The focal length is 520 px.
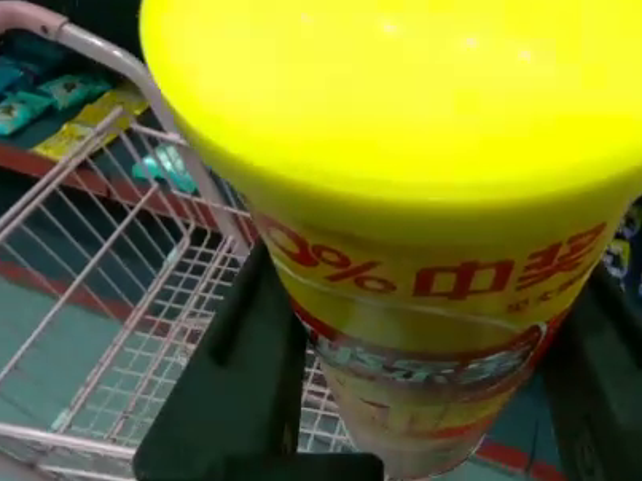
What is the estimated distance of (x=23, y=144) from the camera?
3.535ft

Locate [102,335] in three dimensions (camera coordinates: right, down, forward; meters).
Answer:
(-0.543, 0.238, 1.369)

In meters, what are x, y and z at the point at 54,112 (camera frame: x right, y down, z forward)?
(-0.548, -0.267, 1.131)

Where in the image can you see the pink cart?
[59,255]

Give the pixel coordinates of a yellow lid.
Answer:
(442, 128)

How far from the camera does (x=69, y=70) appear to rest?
1204mm

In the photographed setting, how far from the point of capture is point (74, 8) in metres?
1.117

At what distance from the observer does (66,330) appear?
139.8cm

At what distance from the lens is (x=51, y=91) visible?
45.26 inches

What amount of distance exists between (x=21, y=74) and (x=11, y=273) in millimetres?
554

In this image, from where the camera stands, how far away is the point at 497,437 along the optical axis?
1.004 metres

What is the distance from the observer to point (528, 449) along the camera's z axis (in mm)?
991

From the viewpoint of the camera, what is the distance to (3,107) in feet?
3.697
